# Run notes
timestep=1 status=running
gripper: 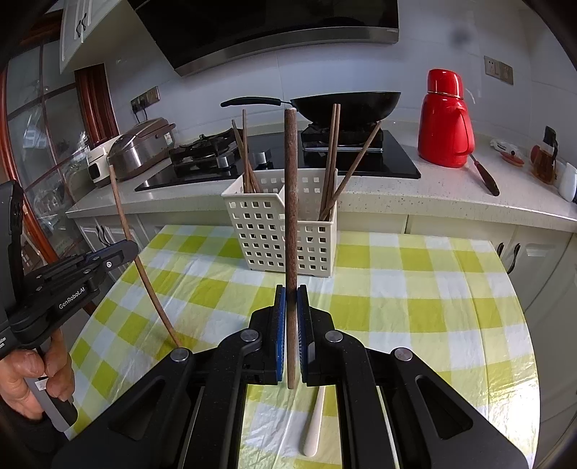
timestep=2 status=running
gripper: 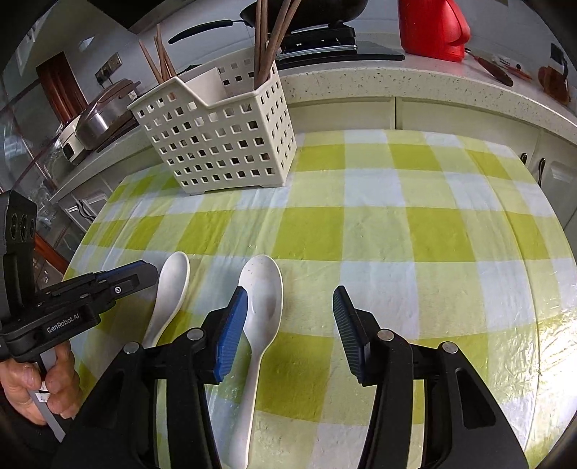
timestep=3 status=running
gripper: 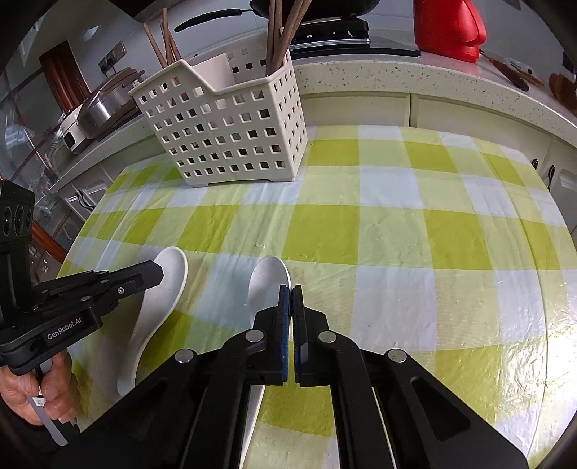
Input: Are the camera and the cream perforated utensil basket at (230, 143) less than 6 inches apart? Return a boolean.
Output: False
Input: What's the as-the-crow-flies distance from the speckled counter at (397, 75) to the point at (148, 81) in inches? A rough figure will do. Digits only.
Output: 10
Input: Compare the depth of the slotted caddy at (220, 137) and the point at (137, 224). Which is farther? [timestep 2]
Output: point at (137, 224)
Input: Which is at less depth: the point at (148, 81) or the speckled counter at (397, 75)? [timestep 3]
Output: point at (148, 81)
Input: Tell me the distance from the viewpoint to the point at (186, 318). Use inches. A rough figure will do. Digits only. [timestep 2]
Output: 6
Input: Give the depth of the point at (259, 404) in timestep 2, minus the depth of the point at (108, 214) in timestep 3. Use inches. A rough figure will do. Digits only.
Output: -7
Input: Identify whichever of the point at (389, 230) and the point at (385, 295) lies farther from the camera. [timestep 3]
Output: point at (389, 230)
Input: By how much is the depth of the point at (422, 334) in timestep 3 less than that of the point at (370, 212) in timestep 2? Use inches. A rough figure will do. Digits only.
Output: 3
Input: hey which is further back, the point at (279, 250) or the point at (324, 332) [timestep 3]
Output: point at (279, 250)
